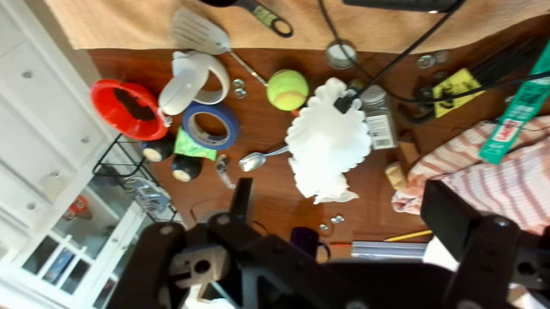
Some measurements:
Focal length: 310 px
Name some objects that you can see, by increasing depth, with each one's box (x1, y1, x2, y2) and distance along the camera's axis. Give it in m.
1. green plastic package: [479, 41, 550, 164], 0.427 m
2. yellow-green tennis ball: [267, 70, 309, 111], 0.468 m
3. white slotted spatula: [171, 9, 268, 87], 0.469 m
4. clear glass bottle: [349, 79, 397, 150], 0.484 m
5. striped cloth: [391, 116, 550, 234], 0.517 m
6. white scalloped cloth: [45, 0, 550, 53], 0.525 m
7. white scalloped cloth: [285, 78, 372, 204], 0.533 m
8. blue tape roll: [182, 102, 239, 150], 0.583 m
9. green plastic package: [174, 127, 217, 161], 0.675 m
10. metal spoon: [239, 145, 288, 172], 0.680 m
11. dark mug: [290, 227, 331, 259], 0.875 m

